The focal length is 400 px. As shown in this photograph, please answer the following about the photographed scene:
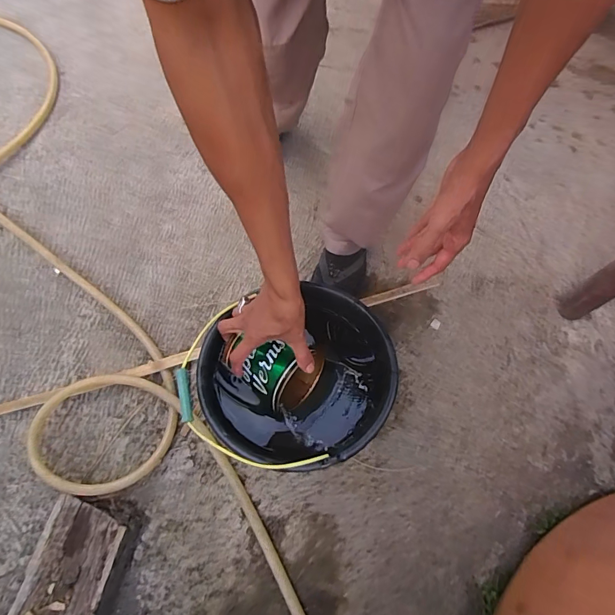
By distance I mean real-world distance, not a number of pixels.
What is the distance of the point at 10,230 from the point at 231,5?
852 mm

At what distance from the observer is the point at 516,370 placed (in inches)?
30.22

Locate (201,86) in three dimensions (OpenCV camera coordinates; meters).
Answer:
(-0.077, -0.162, 0.305)

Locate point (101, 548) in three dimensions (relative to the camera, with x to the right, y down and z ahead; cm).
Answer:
(-30.3, 35.7, 58.1)

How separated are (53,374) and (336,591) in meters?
0.63

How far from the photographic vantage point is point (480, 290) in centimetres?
85.5

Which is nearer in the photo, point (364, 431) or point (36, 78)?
point (364, 431)

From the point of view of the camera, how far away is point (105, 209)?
0.93 m

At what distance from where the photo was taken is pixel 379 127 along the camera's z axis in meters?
0.51

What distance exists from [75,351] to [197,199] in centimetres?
42.1

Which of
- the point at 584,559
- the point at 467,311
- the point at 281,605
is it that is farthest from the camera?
the point at 467,311

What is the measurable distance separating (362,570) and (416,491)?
155 millimetres

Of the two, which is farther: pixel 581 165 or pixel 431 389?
pixel 581 165

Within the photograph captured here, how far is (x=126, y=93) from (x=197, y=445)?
0.92 metres

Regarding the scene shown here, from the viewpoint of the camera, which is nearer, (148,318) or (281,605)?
(281,605)

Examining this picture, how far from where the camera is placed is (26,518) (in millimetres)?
643

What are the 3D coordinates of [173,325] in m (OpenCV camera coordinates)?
(-0.267, 0.038, 0.807)

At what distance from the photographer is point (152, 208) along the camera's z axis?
3.080ft

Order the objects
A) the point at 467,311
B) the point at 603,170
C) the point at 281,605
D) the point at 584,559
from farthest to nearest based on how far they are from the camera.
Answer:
1. the point at 603,170
2. the point at 467,311
3. the point at 281,605
4. the point at 584,559

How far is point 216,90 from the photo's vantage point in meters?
0.31

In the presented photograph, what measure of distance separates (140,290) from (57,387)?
0.773 feet

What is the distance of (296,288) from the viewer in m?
0.47

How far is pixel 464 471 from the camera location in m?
0.68
